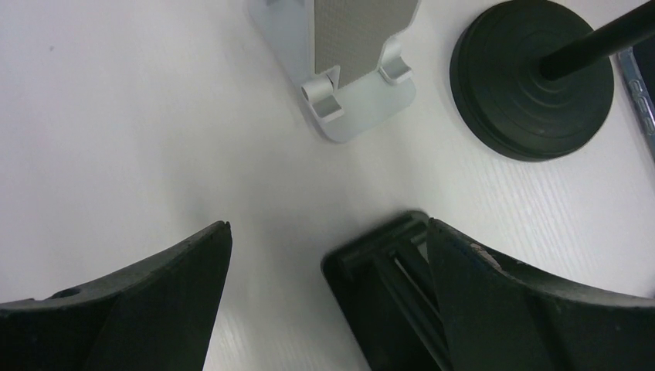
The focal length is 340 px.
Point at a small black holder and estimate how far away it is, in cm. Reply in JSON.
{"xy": [533, 75], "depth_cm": 21.3}
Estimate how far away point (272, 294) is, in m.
0.191
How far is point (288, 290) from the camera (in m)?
0.193
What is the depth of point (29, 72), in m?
0.188
